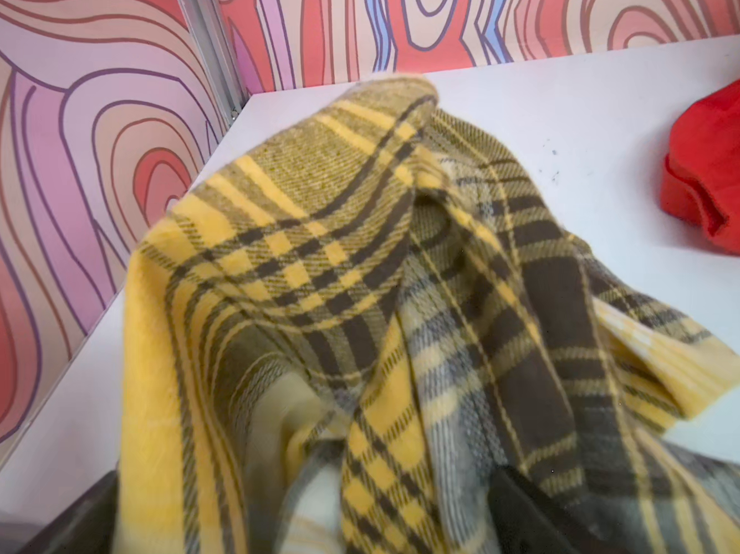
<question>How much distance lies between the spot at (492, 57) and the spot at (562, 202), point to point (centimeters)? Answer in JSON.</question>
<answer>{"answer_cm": 26.0}</answer>
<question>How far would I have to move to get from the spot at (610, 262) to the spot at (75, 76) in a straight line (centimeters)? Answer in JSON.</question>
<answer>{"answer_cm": 43.8}</answer>
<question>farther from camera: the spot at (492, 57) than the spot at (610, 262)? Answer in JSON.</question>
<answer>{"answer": true}</answer>
